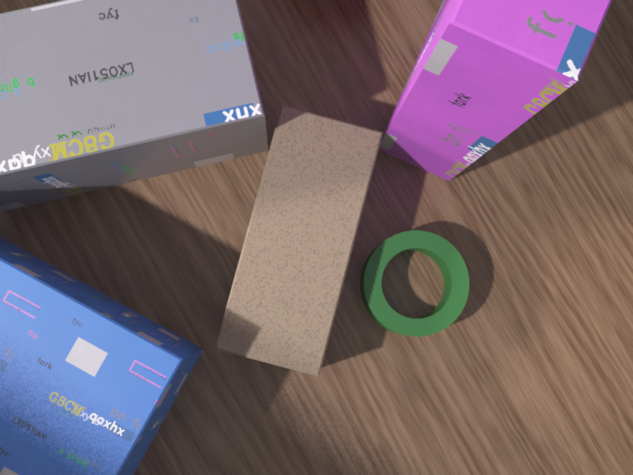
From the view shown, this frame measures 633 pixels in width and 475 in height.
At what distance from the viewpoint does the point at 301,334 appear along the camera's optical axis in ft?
1.162

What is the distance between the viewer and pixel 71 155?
1.060 feet

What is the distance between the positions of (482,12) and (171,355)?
0.168 m

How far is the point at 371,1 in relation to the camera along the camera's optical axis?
41.0 cm

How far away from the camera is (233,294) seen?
0.354 m

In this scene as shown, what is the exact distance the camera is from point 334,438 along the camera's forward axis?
39.2 cm

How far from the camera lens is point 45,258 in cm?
39.4

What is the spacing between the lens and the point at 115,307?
363mm

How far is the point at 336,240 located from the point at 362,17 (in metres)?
0.120

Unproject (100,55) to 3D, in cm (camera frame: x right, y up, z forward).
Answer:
(-8.4, 7.1, 32.7)

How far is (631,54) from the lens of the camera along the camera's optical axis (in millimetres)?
413

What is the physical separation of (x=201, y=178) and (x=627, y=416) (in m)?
0.231

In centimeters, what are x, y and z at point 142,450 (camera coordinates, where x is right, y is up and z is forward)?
(-7.5, -9.1, 36.0)

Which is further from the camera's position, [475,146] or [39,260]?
[39,260]

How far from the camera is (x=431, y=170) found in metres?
0.398

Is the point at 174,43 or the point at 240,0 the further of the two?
the point at 240,0

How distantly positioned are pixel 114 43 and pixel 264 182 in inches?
3.26

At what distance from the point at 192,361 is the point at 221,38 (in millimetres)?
139

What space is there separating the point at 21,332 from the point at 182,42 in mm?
126

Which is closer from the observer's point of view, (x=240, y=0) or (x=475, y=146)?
(x=475, y=146)

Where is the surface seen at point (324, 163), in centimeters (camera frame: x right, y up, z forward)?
(0.4, 3.2, 36.1)
